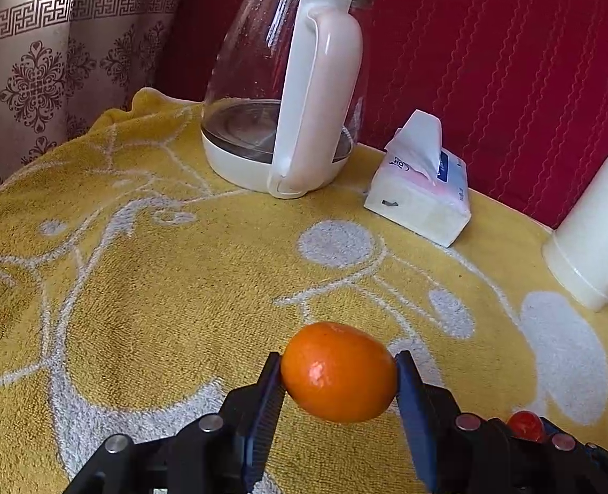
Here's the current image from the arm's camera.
The distance from the camera to the red backrest seen at [530, 57] is 52 centimetres.
The camera sees the tomato seen at [524, 426] at a depth of 14 centimetres.
The camera sees the orange seen at [340, 373] at a depth of 10 centimetres.
Measured in 3D, the distance from the spot at pixel [120, 106] to the yellow towel seen at [129, 298] is 60 centimetres.
